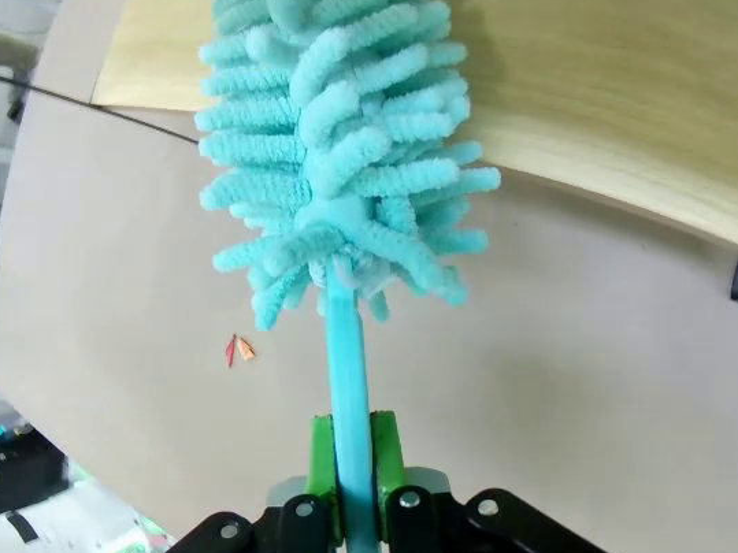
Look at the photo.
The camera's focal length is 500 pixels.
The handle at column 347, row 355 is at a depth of 0.12 metres.
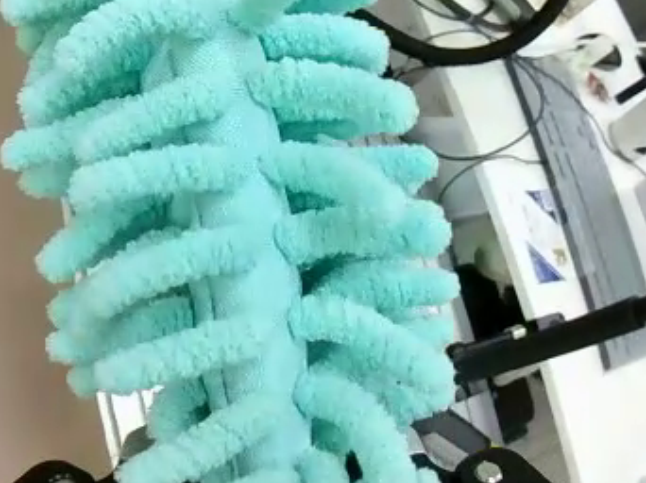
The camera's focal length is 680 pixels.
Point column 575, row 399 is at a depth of 0.71 metres.
